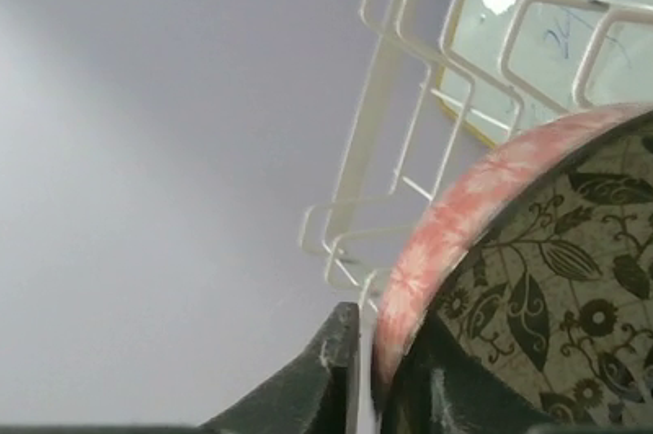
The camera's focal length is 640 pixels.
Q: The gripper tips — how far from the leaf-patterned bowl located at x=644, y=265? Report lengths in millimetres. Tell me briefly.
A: Straight-line range from the fingertips to the leaf-patterned bowl located at x=644, y=265: 67 mm.
